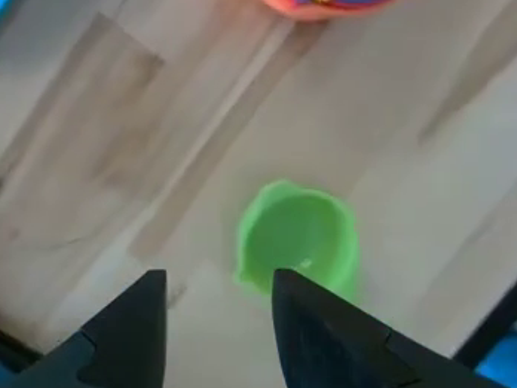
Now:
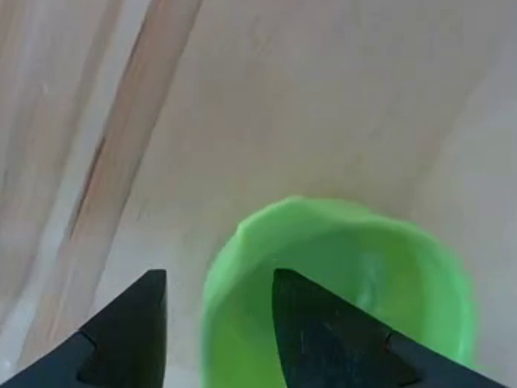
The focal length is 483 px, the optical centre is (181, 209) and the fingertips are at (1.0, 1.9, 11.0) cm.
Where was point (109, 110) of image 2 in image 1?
[217, 125]
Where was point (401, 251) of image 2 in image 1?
[330, 213]
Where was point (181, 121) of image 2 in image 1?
[249, 138]
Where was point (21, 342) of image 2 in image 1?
[140, 229]
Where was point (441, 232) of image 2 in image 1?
[352, 204]
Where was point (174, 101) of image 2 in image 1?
[248, 128]
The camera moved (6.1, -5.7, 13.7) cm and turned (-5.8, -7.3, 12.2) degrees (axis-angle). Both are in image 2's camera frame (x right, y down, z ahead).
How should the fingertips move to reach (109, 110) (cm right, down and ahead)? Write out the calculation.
Same point in image 1: (217, 125)
Lens distortion: small
Without the rotation = (217, 125) rotated by (5.8, 7.3, -12.2) degrees = (256, 59)
Disparity in x = 256 − 109 = 147 px
Pixels from centre = 256 − 181 = 75 px
Depth = (focal length × move right − pixels from centre × move ahead) ÷ disparity = (483 × 6.1 − 75 × 13.7) ÷ 147 = (2946.3 − 1027.5) ÷ 147 = 1918.8 ÷ 147 = 13.1 cm
Right of the camera = (x − centre x) × depth ÷ focal length = (109 − 181) × 13.1 ÷ 483 = -2.0 cm
Down from the camera = (y − centre y) × depth ÷ focal length = (110 − 209) × 13.1 ÷ 483 = -2.7 cm
Offset = (right, down, depth) − fingertips = (-2.0, -2.7, 13.1) − (1.0, 1.9, 11.0) = (-3.0, -4.6, 2.1) cm
Would the fingertips close on that exact spot? no
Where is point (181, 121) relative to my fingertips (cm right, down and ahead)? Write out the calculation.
Same point in image 1: (249, 138)
Lens distortion: small
Without the rotation = (249, 138) rotated by (5.8, 7.3, -12.2) degrees = (292, 65)
Disparity in x = 292 − 181 = 111 px
Pixels from centre = 292 − 181 = 111 px
Depth = (focal length × move right − pixels from centre × move ahead) ÷ disparity = (483 × 6.1 − 111 × 13.7) ÷ 111 = (2946.3 − 1520.7) ÷ 111 = 1425.6 ÷ 111 = 12.8 cm
Right of the camera = (x − centre x) × depth ÷ focal length = (181 − 181) × 12.8 ÷ 483 = 0.0 cm
Down from the camera = (y − centre y) × depth ÷ focal length = (121 − 209) × 12.8 ÷ 483 = -2.3 cm
Offset = (right, down, depth) − fingertips = (0.0, -2.3, 12.8) − (1.0, 1.9, 11.0) = (-1.0, -4.2, 1.8) cm
Would the fingertips close on that exact spot? no
